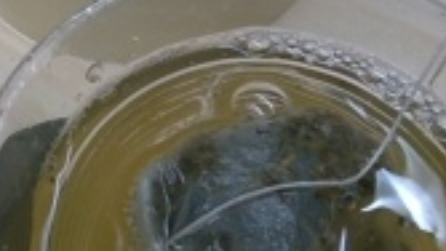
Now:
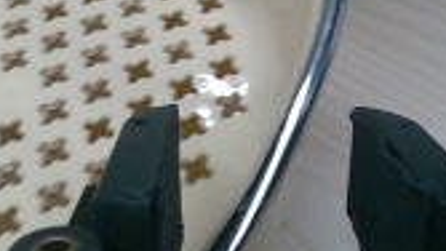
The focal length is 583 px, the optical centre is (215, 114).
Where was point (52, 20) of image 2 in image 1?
out of view
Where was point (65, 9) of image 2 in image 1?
out of view
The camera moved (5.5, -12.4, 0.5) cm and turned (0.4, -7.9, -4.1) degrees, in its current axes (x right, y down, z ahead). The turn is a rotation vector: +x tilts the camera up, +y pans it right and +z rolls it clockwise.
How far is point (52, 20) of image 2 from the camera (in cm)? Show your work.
In image 1: out of view, so can't triangulate
Estimated depth ≈ 20.6 cm
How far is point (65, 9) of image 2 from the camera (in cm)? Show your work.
In image 1: out of view, so can't triangulate
Estimated depth ≈ 20.8 cm
